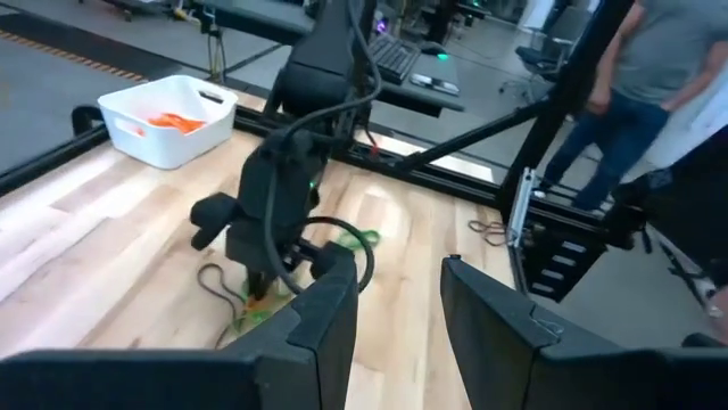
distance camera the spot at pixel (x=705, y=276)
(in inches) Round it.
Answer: 96 inches.
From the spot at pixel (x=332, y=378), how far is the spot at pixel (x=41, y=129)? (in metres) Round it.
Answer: 2.67 metres.
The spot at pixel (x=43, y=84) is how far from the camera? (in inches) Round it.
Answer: 93 inches.
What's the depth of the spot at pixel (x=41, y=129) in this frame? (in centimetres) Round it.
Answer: 200 centimetres.
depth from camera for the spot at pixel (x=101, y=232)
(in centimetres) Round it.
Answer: 47 centimetres.
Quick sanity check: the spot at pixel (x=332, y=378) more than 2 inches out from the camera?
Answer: Yep.
